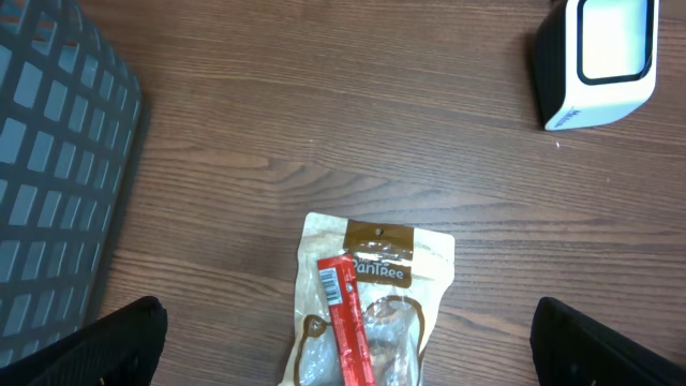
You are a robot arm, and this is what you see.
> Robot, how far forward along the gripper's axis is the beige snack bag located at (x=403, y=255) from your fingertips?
21.4 cm
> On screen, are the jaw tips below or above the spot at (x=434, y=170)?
below
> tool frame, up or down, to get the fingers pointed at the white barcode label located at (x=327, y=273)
down
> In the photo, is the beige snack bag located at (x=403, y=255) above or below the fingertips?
above
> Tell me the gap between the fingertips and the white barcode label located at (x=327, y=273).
23.6 cm
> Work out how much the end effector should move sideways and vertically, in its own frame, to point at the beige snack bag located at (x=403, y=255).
5.9 cm to the right; 13.5 cm down
